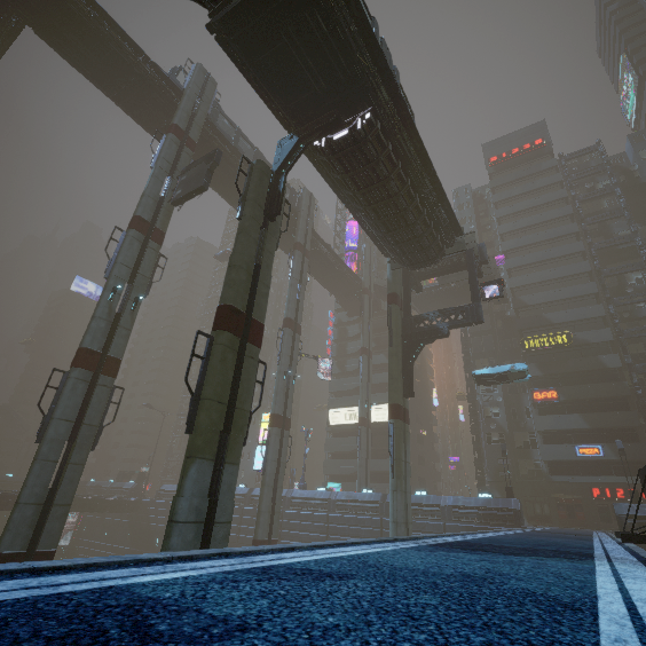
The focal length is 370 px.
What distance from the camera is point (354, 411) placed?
53684 millimetres

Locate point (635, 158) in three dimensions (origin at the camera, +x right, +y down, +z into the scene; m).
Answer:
(42.88, -22.62, 48.29)

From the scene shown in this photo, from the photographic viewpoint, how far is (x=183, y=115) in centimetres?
2822

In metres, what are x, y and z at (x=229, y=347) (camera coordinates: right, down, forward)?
(-3.41, 0.88, 13.62)

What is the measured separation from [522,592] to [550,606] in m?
0.49

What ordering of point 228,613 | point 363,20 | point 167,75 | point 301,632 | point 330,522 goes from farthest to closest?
point 330,522 > point 167,75 > point 363,20 > point 228,613 > point 301,632

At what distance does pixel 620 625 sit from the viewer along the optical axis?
7.51 feet

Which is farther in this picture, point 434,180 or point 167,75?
point 167,75

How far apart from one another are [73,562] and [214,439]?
9531 millimetres

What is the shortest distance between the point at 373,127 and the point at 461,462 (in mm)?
78395

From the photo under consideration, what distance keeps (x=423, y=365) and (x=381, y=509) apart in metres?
31.8

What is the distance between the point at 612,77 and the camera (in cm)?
6751

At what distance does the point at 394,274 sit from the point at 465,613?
28.8 m

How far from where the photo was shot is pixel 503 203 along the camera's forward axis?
2079 inches

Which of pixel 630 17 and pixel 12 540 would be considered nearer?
pixel 12 540

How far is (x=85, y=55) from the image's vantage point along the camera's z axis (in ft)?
89.9

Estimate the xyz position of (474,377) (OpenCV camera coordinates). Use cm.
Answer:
(1322, 468, 3149)

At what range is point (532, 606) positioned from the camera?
105 inches

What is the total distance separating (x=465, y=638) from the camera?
1901 millimetres

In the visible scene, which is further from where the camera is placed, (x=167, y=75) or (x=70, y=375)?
(x=167, y=75)

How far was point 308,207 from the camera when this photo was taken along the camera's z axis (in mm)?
41783

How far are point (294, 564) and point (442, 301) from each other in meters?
48.7

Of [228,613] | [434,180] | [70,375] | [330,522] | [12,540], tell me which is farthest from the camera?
[330,522]
